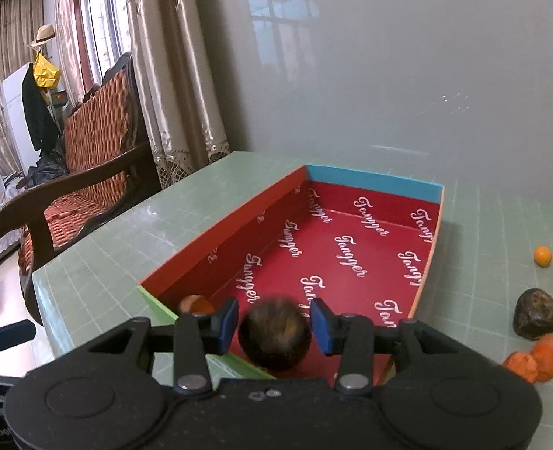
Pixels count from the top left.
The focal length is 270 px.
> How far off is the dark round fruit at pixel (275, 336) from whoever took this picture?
The dark round fruit at pixel (275, 336) sits about 11.5 centimeters away.
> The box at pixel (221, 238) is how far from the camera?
Maybe 23.4 centimeters.
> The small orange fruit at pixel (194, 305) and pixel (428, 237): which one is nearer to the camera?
The small orange fruit at pixel (194, 305) is nearer.
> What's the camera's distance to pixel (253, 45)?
The depth is 52.6 centimeters.
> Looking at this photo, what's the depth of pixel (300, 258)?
I'd estimate 26.1 centimeters.
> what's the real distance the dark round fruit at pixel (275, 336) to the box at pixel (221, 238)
Roughly 13.3 centimeters.
